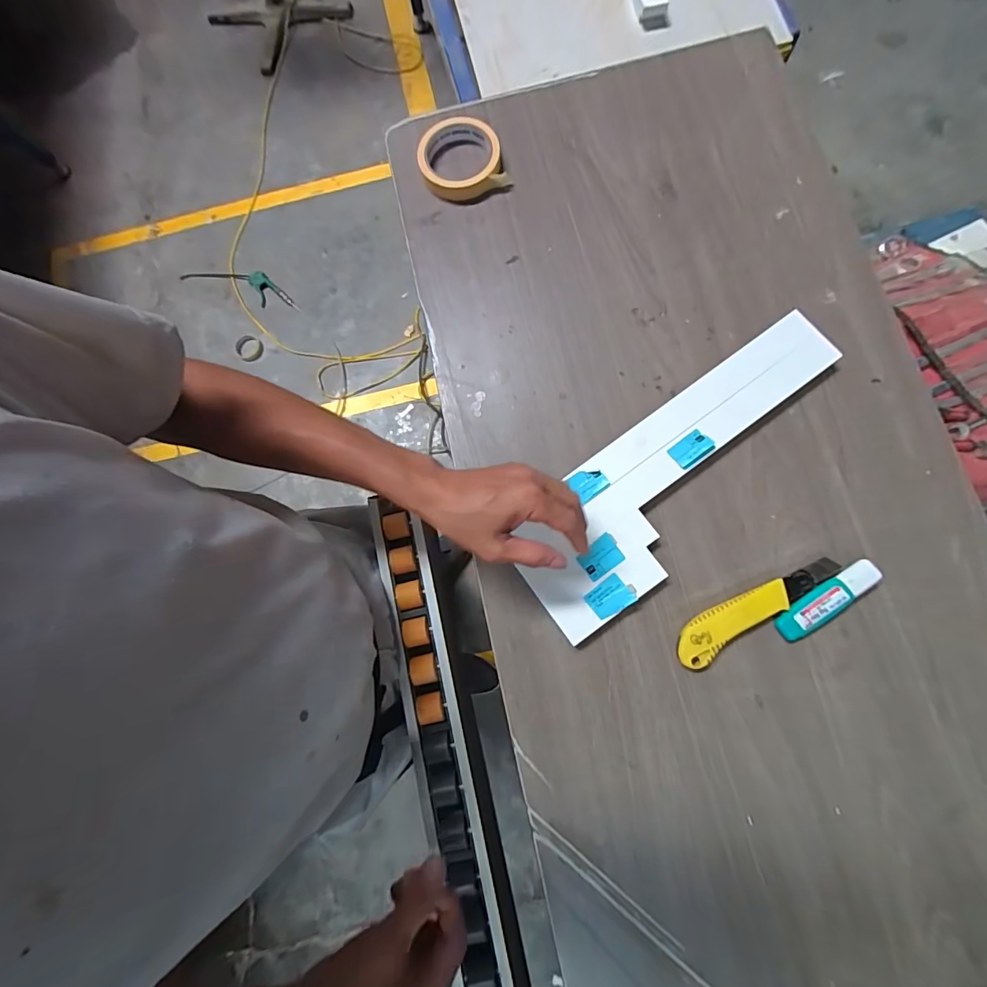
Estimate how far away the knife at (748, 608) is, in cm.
44.8
